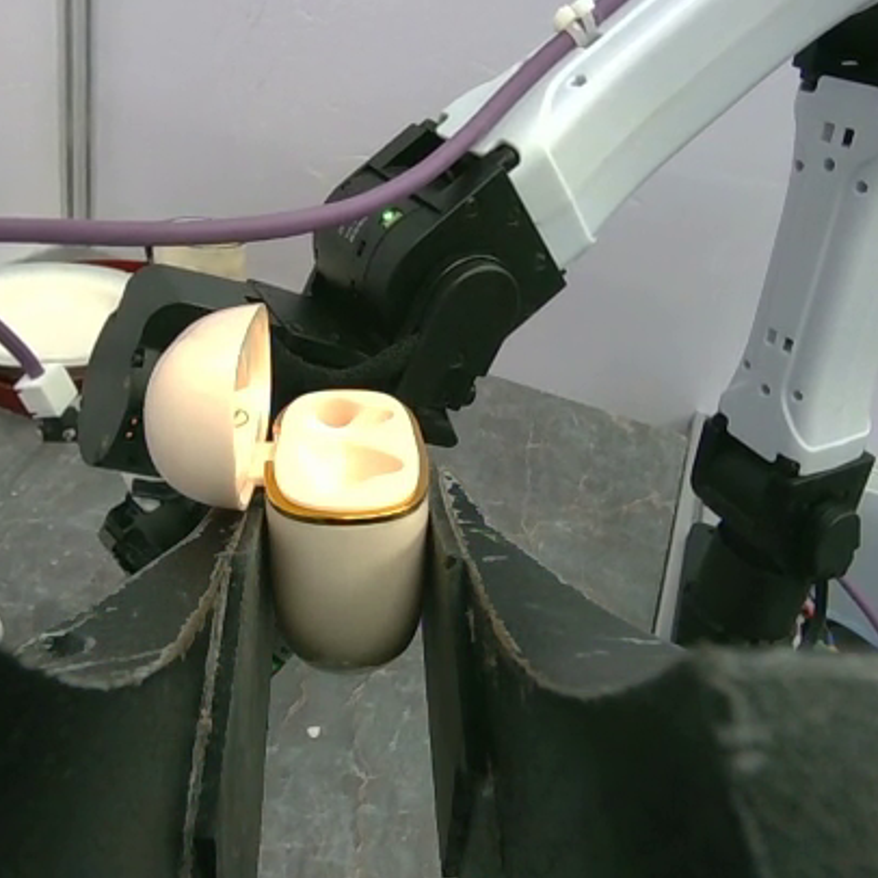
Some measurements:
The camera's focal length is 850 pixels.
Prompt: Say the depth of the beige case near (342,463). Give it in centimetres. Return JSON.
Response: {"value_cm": 11.9}

